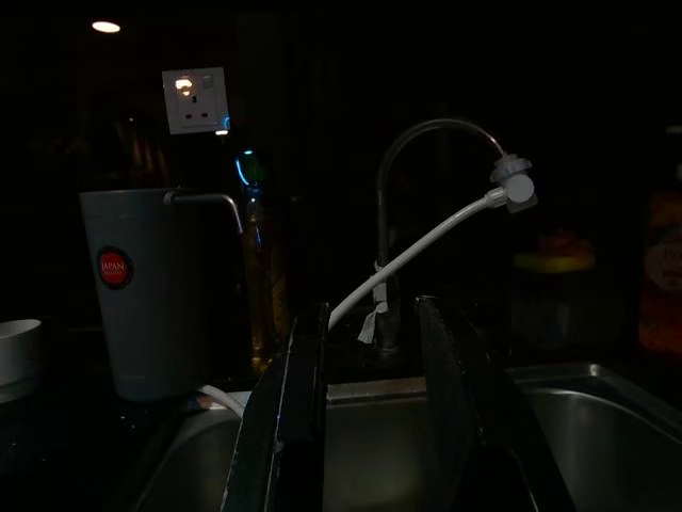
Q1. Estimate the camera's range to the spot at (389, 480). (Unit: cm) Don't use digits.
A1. forty-six centimetres

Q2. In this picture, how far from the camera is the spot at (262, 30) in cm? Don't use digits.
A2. fifty-five centimetres

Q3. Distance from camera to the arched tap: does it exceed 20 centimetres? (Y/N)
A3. Y

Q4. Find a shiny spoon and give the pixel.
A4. not in the image

